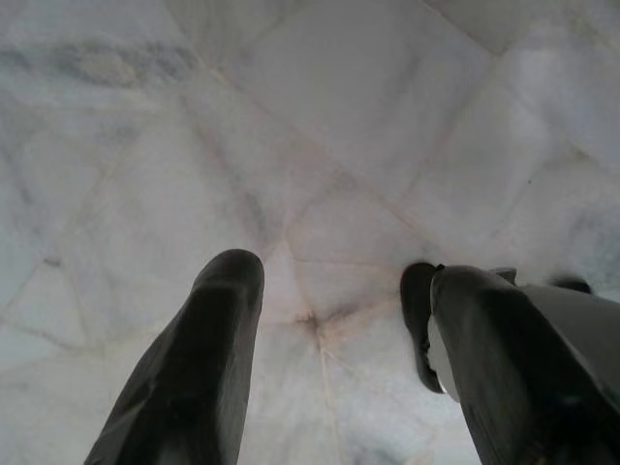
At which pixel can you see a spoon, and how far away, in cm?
No spoon in view, so I can't say.

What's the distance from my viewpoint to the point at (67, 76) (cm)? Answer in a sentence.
The camera depth at the point at (67, 76) is 70.9 cm.

